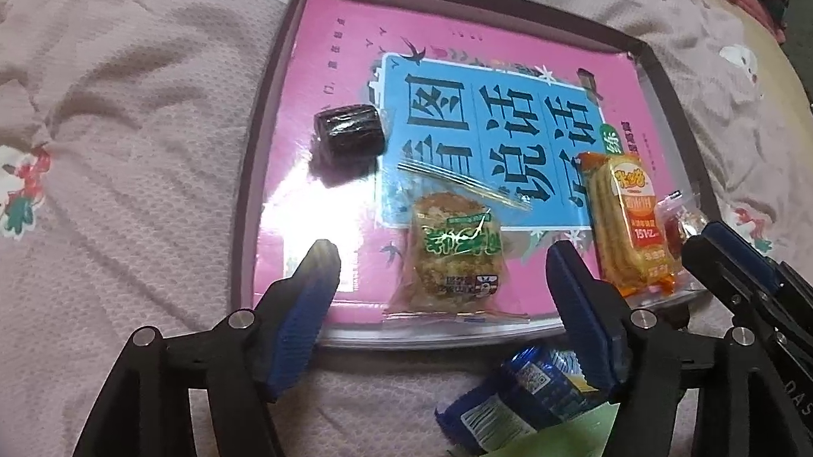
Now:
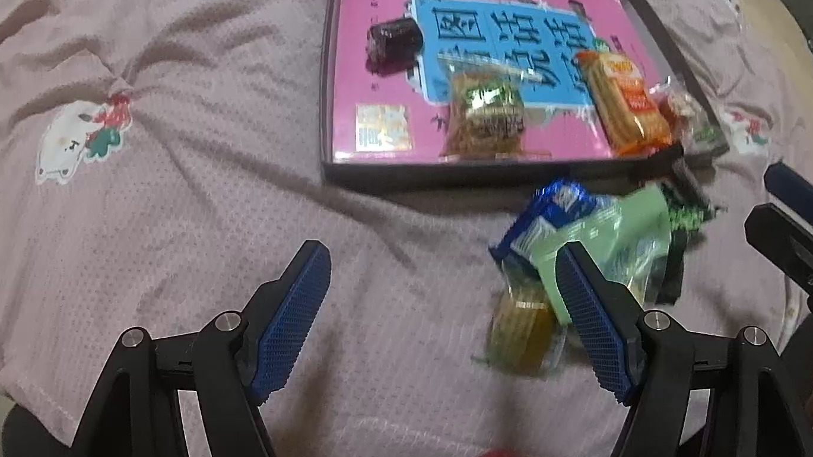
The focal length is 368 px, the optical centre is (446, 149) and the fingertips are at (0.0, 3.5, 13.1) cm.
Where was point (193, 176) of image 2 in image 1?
[98, 295]
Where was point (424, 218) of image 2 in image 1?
[358, 389]
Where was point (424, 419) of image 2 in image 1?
out of view
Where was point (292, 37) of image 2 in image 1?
[221, 107]
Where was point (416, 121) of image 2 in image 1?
[363, 249]
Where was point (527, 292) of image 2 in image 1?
out of view
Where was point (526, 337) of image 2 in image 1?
out of view
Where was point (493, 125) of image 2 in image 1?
[458, 285]
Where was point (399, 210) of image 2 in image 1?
[329, 378]
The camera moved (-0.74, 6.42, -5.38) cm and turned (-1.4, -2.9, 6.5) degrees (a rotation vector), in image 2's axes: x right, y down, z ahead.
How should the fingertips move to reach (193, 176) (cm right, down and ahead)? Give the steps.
In image 1: (98, 295)
Lens distortion: too large to triangulate
Estimated depth ≈ 15.9 cm
Right of the camera ≈ -13.3 cm
Down from the camera ≈ 1.4 cm
From the fingertips = (right, down, depth) − fingertips = (-13.3, 1.4, 15.9) − (0.0, 3.5, 13.1) = (-13.3, -2.1, 2.8) cm
Between the fingers? no
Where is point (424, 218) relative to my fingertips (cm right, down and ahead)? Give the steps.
In image 1: (358, 389)
Lens distortion: too large to triangulate
Estimated depth ≈ 18.4 cm
Right of the camera = (x − centre x) × depth ÷ focal length = (424 − 446) × 18.4 ÷ 368 = -1.1 cm
Down from the camera = (y − centre y) × depth ÷ focal length = (218 − 149) × 18.4 ÷ 368 = 3.4 cm
From the fingertips = (right, down, depth) − fingertips = (-1.1, 3.4, 18.4) − (0.0, 3.5, 13.1) = (-1.1, -0.1, 5.3) cm
Between the fingers? no
